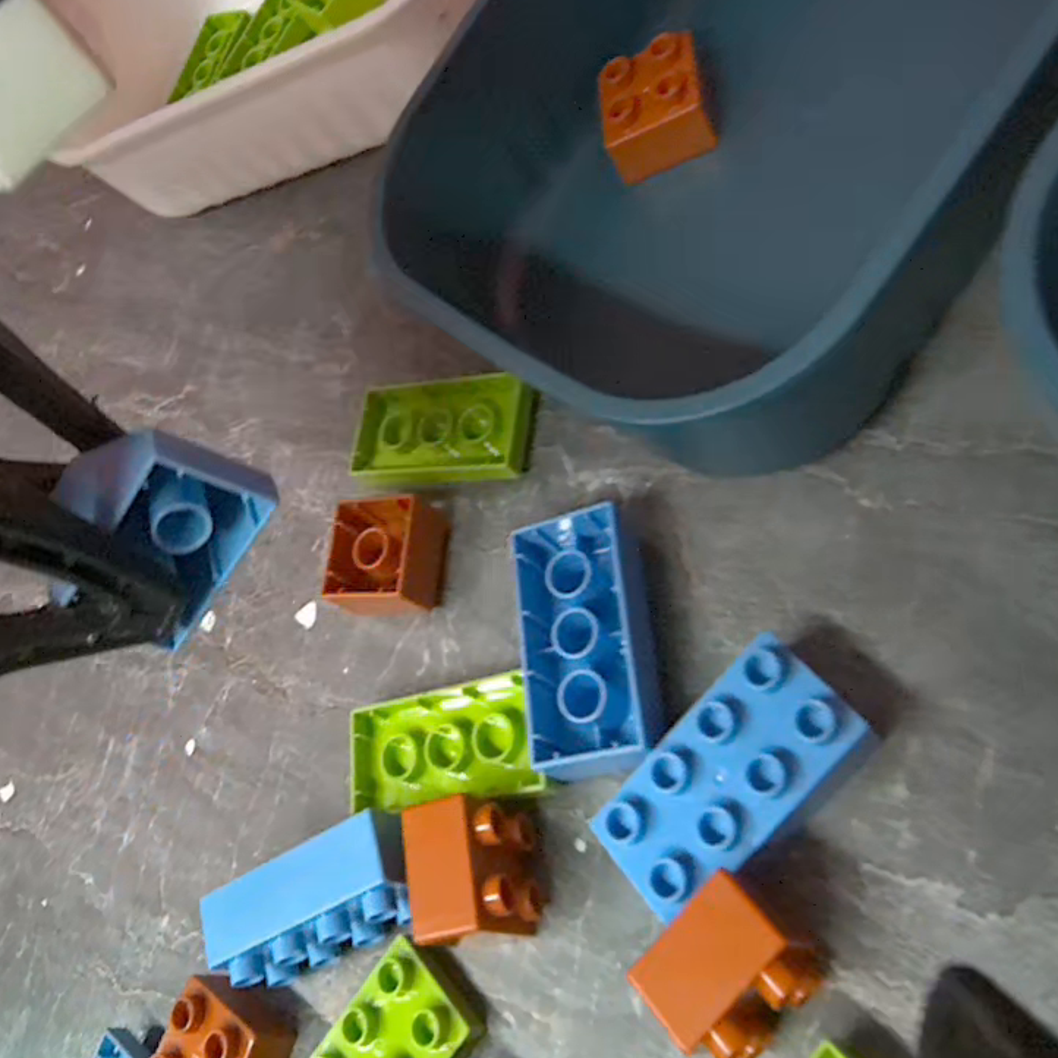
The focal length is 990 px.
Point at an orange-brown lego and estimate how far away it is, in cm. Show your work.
Position in the image: (721, 972)
Endpoints: (672, 1037), (774, 922)
Apparent size = √((774 - 672)² + (1037 - 922)²) = 154 px
Physical size ≈ 3.1 cm
Distance from the camera = focal length · physical size / apparent size = 990 · 3.1 / 154 = 19.9 cm
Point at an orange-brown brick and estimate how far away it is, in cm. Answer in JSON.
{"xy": [468, 844], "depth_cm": 24.9}
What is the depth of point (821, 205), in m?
0.290
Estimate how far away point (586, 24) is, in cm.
33.1
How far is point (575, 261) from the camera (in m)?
0.334
